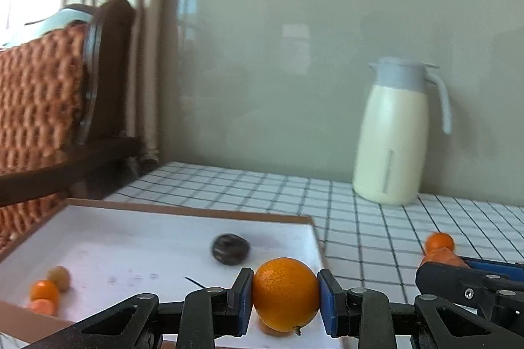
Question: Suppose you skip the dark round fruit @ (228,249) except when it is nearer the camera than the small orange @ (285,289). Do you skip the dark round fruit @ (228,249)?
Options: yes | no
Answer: yes

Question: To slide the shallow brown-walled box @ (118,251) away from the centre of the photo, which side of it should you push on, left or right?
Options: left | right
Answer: right

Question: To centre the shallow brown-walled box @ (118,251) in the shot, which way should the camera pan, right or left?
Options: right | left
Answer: left

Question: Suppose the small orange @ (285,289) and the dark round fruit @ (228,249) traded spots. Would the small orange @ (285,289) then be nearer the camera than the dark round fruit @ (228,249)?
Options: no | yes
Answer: no

